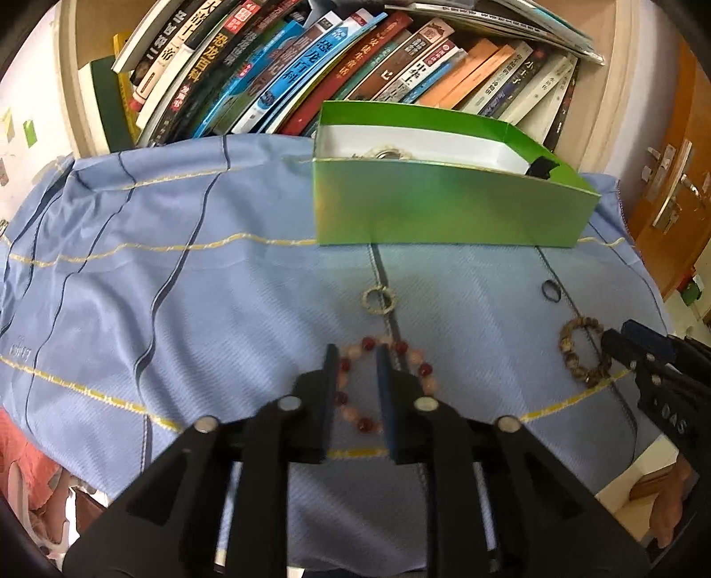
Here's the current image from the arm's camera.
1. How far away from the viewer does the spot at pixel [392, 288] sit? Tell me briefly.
About 18.8cm.
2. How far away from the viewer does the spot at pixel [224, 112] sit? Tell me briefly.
About 29.5cm.
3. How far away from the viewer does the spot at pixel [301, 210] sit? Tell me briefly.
About 24.6cm.
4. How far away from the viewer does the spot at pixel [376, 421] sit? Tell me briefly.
About 12.9cm.
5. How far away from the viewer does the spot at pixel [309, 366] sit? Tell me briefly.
About 14.8cm.
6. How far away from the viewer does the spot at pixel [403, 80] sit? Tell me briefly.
About 28.2cm.
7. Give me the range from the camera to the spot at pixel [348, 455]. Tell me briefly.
Roughly 11.6cm from the viewpoint.
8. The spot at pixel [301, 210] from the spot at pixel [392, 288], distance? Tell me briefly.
I'd say 11.9cm.
